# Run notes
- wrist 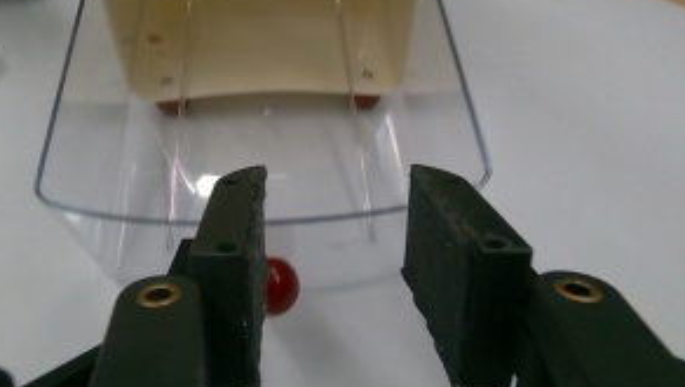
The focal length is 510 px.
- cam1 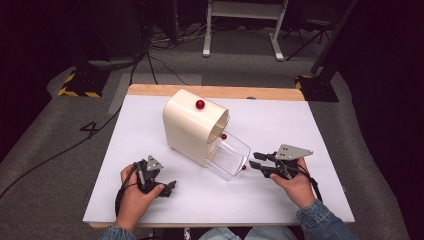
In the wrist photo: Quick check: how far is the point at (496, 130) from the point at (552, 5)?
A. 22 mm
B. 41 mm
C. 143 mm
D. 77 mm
C
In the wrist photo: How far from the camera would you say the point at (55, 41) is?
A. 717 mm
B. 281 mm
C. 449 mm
B
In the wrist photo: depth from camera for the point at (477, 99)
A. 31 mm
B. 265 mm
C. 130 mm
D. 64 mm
B
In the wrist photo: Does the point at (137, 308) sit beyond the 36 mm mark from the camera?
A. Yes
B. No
A
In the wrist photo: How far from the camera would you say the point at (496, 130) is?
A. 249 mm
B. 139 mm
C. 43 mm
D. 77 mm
A
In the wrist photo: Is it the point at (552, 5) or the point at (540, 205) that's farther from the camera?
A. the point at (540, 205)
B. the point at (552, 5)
B
